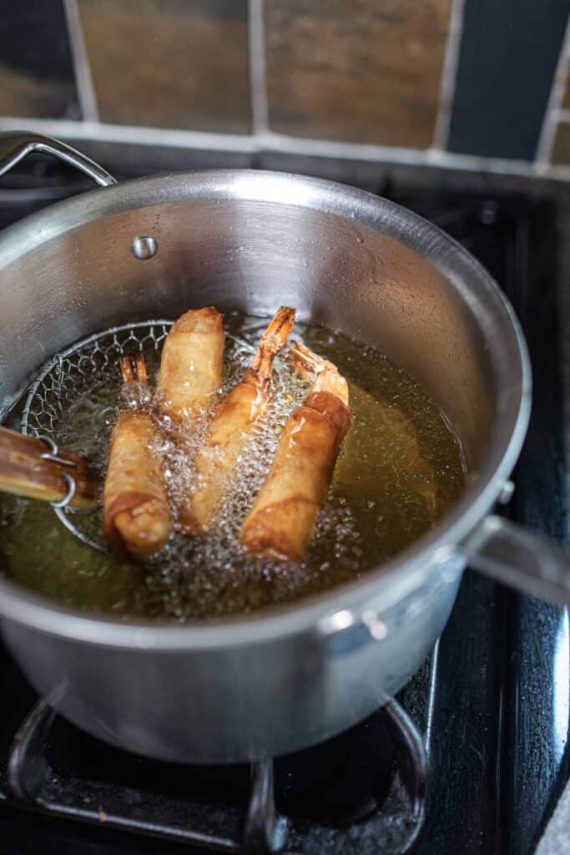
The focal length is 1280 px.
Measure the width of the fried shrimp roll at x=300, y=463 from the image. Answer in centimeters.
2.6
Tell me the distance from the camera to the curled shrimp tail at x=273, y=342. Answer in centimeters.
61.5
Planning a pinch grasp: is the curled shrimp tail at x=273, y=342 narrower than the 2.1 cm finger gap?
Yep.
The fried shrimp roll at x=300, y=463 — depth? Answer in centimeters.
56.2
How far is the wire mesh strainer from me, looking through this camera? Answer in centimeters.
62.1
